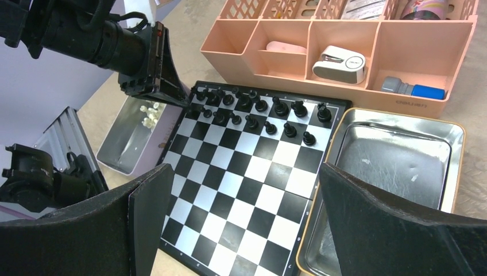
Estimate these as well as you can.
With respect to the gripper tips, the lateral displacement of the metal tray at pixel x=399, y=150 is 18cm right.
Along where the gripper points, the separation between its tips and the board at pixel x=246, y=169 is 11cm.
The forward offset of the metal tray at pixel x=399, y=150 from the gripper's fingertips along the gripper's pointing direction is 9cm.
In the pointing direction, the distance still to close between the jaws and the black pawn at pixel x=289, y=129 is 14cm.
Relative to the end effector, the black pawn at pixel x=289, y=129 falls on the right.
